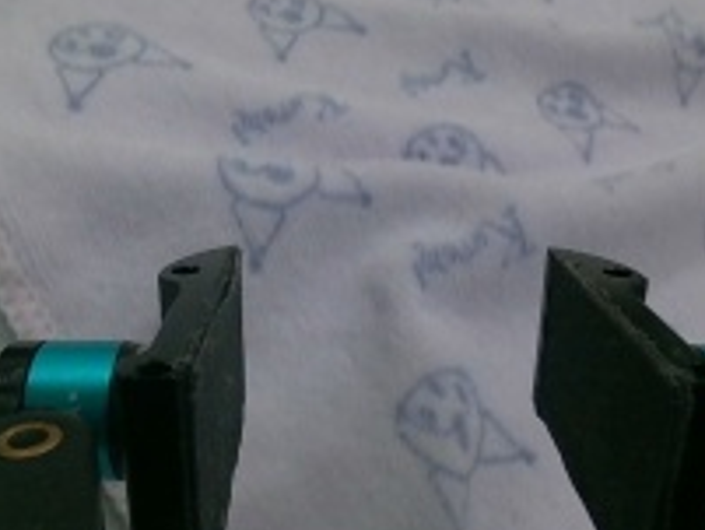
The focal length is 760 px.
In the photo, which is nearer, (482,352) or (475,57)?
(482,352)

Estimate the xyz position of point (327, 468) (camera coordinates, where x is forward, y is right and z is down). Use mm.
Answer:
(117, -4, 31)

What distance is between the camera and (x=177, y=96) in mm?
166

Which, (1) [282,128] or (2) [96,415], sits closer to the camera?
(2) [96,415]

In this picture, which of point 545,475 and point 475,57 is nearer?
point 545,475

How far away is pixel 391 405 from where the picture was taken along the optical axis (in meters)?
0.133

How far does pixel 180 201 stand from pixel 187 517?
0.081 m

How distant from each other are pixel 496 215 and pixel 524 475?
0.066 meters

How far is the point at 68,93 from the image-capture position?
157mm

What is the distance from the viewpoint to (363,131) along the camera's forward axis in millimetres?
177

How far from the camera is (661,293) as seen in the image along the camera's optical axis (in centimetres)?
17.7

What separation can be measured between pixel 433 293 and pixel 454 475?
0.137ft

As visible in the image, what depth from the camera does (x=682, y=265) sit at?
186 millimetres

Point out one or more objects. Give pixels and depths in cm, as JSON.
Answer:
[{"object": "cloth", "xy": [454, 117], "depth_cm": 19.2}]

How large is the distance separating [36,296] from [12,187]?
0.032m

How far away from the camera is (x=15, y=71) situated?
0.157 metres

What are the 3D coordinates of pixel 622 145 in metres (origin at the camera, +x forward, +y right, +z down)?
(0.208, 0.072, -0.032)

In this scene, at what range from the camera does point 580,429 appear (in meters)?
0.091
